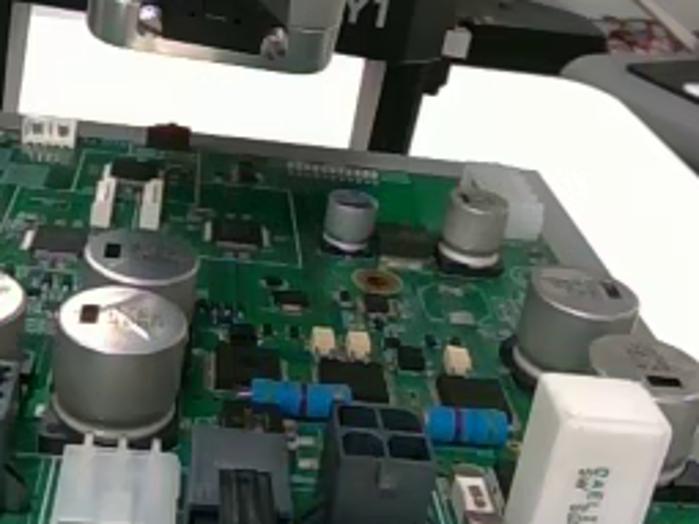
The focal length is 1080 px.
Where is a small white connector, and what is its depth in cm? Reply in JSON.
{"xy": [587, 473], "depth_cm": 12.8}
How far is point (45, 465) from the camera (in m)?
0.144
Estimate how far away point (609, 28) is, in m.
2.717
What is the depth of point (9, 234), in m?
0.209
